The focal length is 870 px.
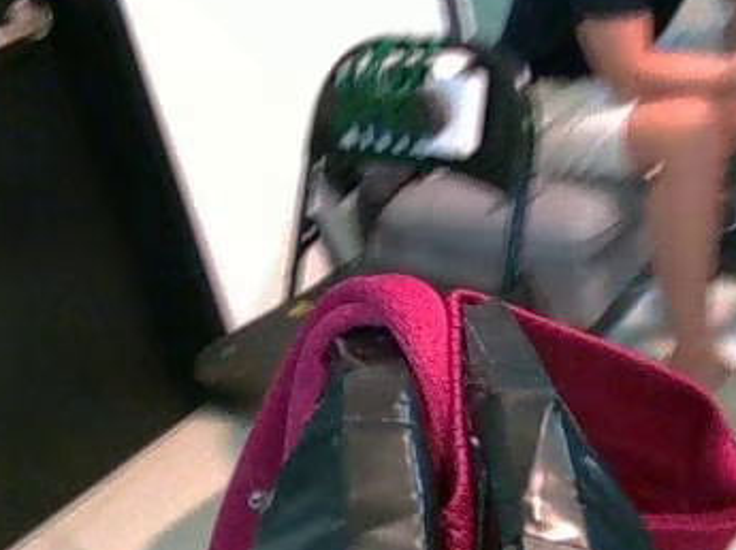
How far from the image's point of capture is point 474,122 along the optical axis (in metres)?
1.104

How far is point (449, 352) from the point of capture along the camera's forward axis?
90mm

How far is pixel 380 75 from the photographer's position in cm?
123.4

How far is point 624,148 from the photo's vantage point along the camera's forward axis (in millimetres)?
1406

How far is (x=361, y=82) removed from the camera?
50.00 inches

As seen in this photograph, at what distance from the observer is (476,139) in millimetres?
1103

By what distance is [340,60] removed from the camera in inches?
51.45

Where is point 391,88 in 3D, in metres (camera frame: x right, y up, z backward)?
(0.034, 0.267, -1.220)

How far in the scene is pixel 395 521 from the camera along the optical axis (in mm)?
67

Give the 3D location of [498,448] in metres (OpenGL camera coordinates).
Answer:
(0.011, -0.015, -0.076)

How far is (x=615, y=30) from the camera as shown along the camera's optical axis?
1.363m
